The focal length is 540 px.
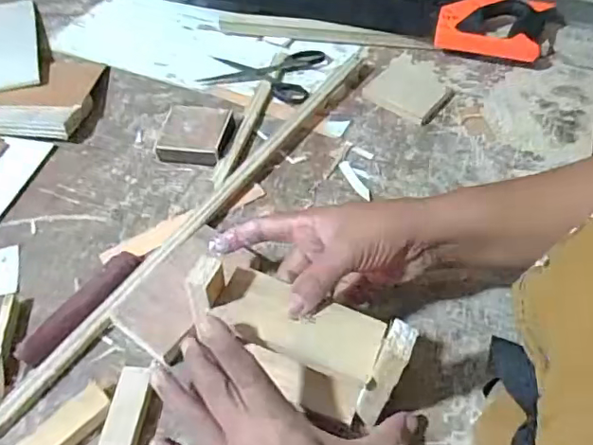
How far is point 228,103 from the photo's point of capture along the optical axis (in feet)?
1.982

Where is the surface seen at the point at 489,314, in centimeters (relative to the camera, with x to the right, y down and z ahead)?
(15.6, 7.2, 43.1)

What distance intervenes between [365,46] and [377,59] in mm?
22

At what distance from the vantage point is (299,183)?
521 mm

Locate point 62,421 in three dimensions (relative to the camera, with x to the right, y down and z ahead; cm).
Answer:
(-15.2, 12.9, 38.6)

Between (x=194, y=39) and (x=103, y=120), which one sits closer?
(x=103, y=120)

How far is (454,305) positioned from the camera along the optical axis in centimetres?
43.8

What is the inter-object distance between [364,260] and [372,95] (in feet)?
0.990

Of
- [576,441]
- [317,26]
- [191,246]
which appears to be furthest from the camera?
[317,26]

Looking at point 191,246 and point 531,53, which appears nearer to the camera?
point 191,246

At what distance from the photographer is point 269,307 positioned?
355mm

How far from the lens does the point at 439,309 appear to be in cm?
43.6

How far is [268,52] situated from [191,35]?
111mm

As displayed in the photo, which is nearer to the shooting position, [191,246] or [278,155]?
[191,246]

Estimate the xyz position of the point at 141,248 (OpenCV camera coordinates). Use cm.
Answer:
(-13.1, 2.0, 47.9)

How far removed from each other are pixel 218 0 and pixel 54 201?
367 mm

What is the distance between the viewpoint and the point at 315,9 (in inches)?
28.46

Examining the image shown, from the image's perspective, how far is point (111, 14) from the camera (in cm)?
72.4

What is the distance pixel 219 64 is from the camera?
0.640 metres

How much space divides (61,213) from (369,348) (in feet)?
1.056

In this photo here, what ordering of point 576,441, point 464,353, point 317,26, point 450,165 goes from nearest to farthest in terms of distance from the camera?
point 576,441 < point 464,353 < point 450,165 < point 317,26

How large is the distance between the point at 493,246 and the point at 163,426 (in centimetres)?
25.5

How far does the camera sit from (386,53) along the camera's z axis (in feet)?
2.151
